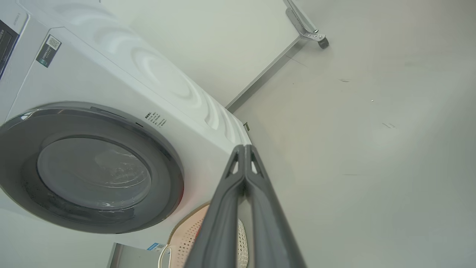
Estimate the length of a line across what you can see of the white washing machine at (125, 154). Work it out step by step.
True size ≈ 71.4 cm
Edges: (125, 26), (125, 244)
Size in the image = 244 - 26 = 218 px
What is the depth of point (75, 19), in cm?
35.0
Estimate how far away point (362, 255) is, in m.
0.320
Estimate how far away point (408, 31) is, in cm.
49.7
